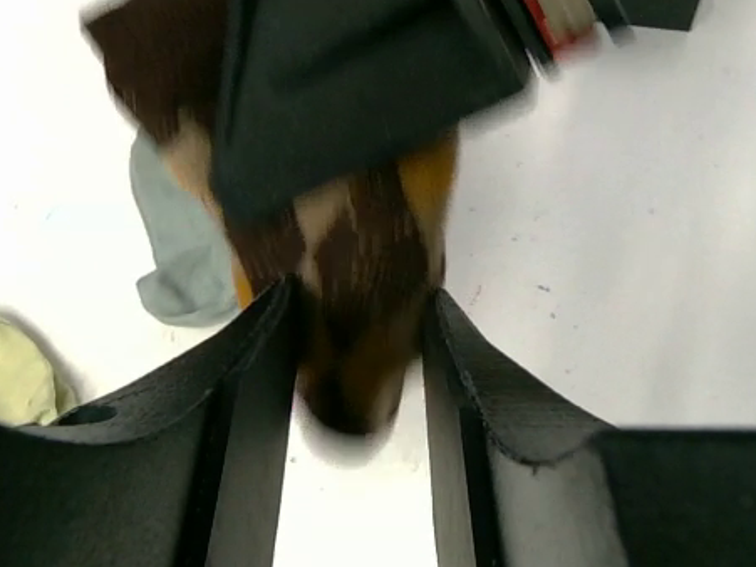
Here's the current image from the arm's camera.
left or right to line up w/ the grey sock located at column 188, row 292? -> left
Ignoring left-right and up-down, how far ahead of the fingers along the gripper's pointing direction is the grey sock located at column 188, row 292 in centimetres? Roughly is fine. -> around 14 centimetres
